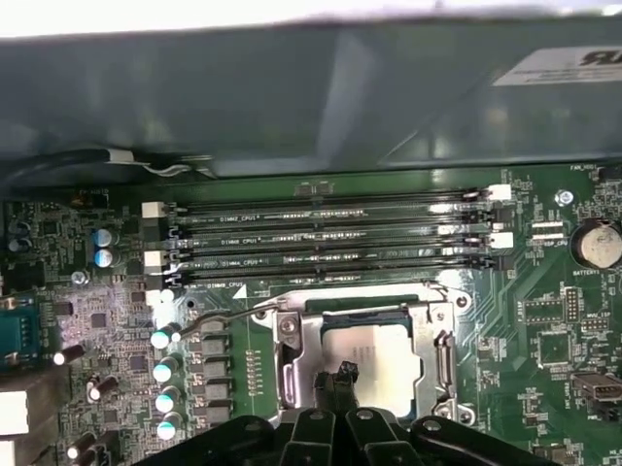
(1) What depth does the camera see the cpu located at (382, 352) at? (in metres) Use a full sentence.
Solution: The range from the camera to the cpu located at (382, 352) is 0.176 metres.
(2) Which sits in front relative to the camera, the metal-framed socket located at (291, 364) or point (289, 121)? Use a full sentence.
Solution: Between the metal-framed socket located at (291, 364) and point (289, 121), the one closer to the camera is point (289, 121).
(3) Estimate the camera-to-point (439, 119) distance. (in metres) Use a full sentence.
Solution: Measured from the camera, point (439, 119) is 0.106 metres away.
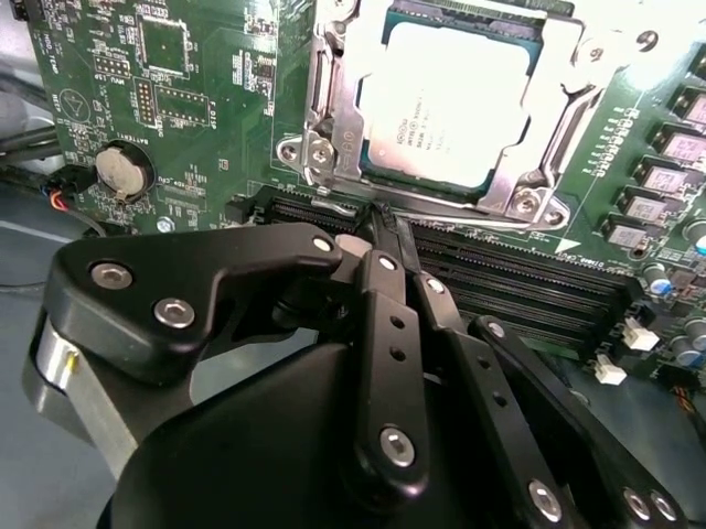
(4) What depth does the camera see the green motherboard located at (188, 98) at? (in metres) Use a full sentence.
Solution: The range from the camera to the green motherboard located at (188, 98) is 0.153 metres.
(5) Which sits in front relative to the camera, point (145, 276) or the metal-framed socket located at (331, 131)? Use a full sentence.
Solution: Between point (145, 276) and the metal-framed socket located at (331, 131), the one closer to the camera is point (145, 276).
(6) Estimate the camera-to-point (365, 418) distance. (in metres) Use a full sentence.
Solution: Measured from the camera, point (365, 418) is 0.068 metres away.
